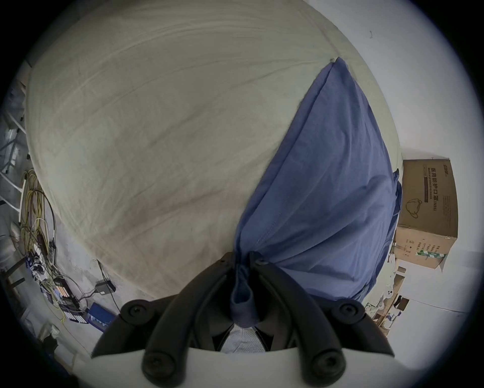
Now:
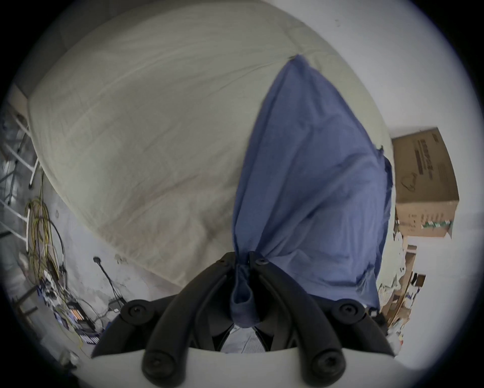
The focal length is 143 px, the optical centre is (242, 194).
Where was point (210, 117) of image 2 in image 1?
[246, 110]
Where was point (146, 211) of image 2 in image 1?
[148, 229]
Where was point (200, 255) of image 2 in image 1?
hidden
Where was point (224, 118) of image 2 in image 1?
[262, 116]
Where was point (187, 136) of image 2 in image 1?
[213, 131]
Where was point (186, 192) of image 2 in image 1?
[205, 210]
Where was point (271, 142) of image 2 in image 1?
[311, 156]
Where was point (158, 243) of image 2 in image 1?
[164, 269]
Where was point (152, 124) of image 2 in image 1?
[165, 108]
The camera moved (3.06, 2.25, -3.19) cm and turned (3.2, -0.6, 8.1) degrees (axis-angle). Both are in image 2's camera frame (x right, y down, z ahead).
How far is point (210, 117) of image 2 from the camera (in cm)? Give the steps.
Same point in image 1: (246, 110)
Lens distortion: too large to triangulate
Estimated depth ≈ 14.3 cm
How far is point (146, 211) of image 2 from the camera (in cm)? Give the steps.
Same point in image 1: (148, 229)
Lens distortion: too large to triangulate
Estimated depth ≈ 11.6 cm
